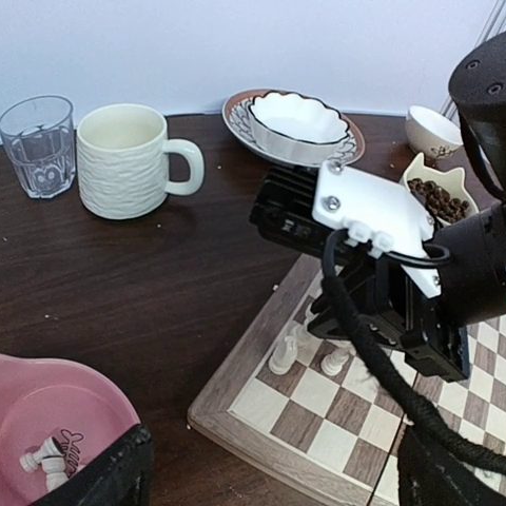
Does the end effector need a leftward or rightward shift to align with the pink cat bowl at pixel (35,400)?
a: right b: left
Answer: b
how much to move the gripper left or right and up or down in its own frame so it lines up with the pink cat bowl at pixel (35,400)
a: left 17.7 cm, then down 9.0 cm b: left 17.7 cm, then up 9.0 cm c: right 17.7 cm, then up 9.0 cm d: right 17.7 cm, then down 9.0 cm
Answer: a
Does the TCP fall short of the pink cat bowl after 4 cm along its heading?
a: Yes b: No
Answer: a
